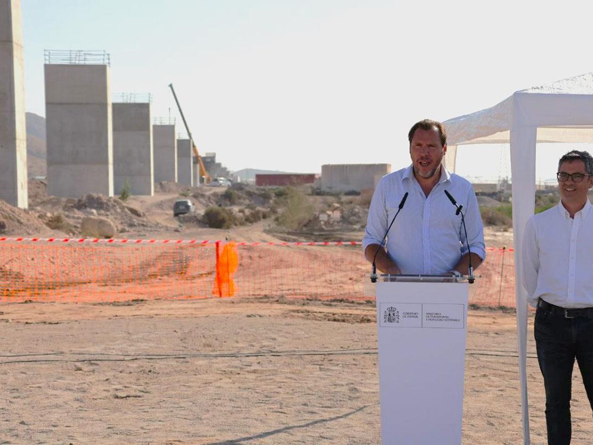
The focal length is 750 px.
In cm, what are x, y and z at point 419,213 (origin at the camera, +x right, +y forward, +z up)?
(72, 439, 5)

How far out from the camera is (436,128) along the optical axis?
4296 mm

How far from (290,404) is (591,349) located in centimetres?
327

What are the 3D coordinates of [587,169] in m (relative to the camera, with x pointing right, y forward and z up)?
(1.78, 4.56, 0.32)

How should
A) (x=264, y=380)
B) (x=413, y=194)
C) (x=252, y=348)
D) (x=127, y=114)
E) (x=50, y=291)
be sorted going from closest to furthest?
1. (x=413, y=194)
2. (x=264, y=380)
3. (x=252, y=348)
4. (x=50, y=291)
5. (x=127, y=114)

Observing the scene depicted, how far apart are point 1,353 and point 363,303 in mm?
7303

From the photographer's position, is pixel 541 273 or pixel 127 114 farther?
pixel 127 114

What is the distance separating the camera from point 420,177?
4.39 meters

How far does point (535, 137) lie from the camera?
18.2 ft

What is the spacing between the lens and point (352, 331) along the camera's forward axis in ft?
36.0

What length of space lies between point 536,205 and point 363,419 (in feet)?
118

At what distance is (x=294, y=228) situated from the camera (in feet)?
121

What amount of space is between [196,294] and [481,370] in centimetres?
868

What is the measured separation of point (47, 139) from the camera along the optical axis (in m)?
48.5

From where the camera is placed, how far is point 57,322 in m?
11.8

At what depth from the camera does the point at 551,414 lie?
4790 mm

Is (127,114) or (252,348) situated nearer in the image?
(252,348)

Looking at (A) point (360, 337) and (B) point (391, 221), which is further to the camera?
(A) point (360, 337)

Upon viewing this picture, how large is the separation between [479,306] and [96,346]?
7629mm

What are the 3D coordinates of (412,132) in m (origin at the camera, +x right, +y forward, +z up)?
(0.67, 4.37, 0.53)

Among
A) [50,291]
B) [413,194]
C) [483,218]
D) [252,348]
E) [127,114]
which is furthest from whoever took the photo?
[127,114]

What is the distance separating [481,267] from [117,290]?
9189 millimetres

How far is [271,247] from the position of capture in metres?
23.4
